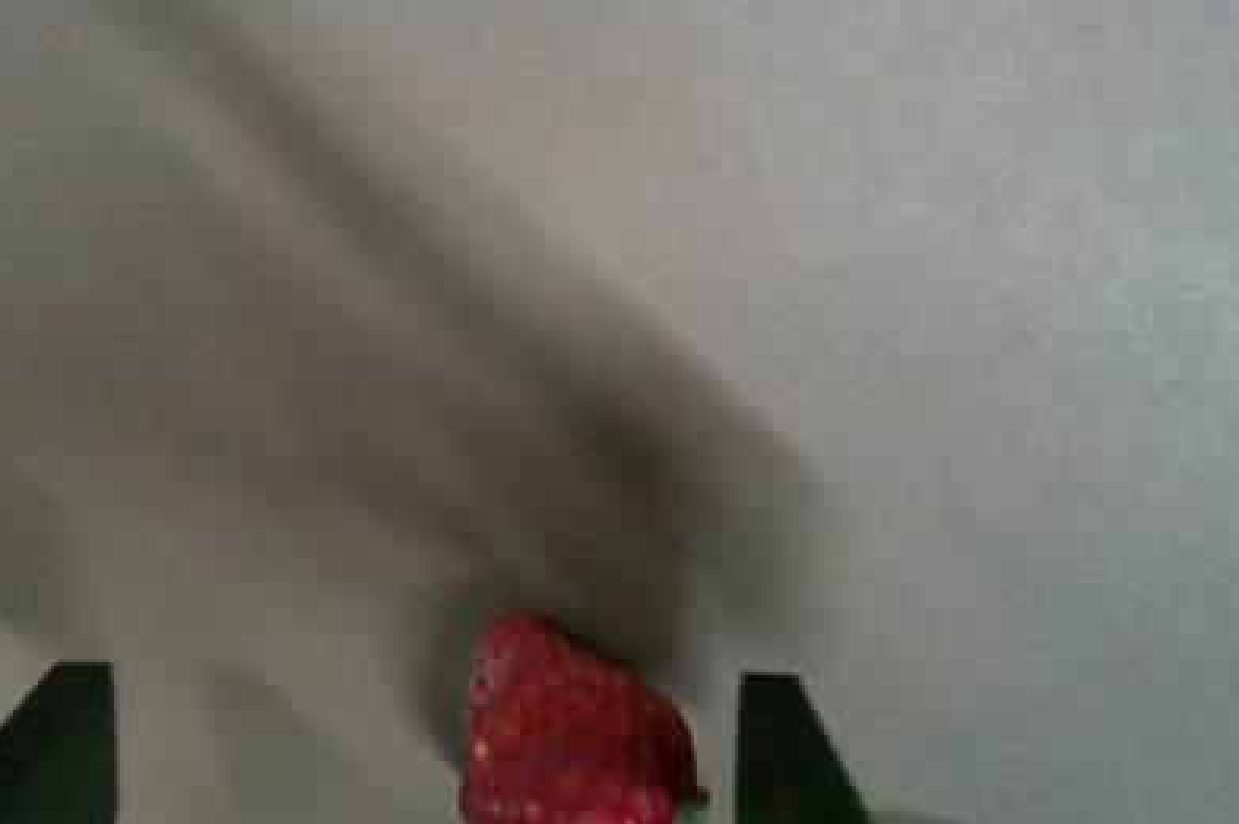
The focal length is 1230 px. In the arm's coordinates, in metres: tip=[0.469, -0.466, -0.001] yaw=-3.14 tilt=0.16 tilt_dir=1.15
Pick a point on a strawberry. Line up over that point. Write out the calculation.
Strawberry: at (581, 803)
Spot straight below the gripper: (430, 739)
Offset right in the image ≈ 0.021 m
Offset up in the image ≈ 0.009 m (measured parallel to the ground, though from here the point appears below the landing spot)
Image right, in the arm's axes = (cos(yaw), sin(yaw)) = (cos(-3.14), sin(-3.14)) = (-1.000, -0.002)
Image up, in the arm's axes = (-sin(yaw), cos(yaw)) = (0.002, -1.000)
Move = offset right × image right + offset up × image up = 0.021 × (-1.000, -0.002) + 0.009 × (0.002, -1.000) = (-0.021, -0.009) m
New position = tip + move = (0.469, -0.466) + (-0.021, -0.009) = (0.448, -0.475) m
Distance to move = √((-0.021)² + (-0.009)²) = 0.023 m
Lined up before moving (within 0.02 m)? 0.023 ≥ 0.02, so no
